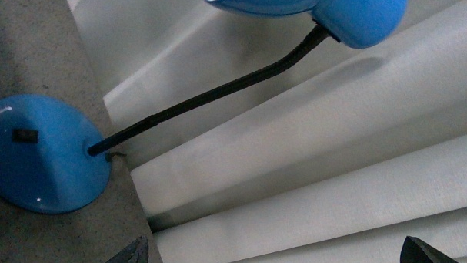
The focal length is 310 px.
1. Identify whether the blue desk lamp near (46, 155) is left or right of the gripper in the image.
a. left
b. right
a. left
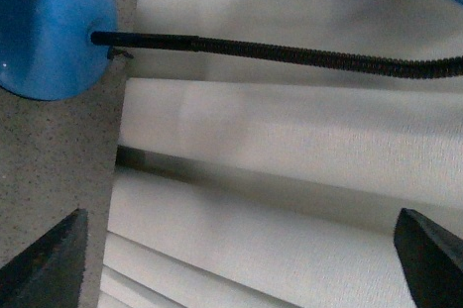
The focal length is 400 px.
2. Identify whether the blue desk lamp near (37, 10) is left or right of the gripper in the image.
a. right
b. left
b. left
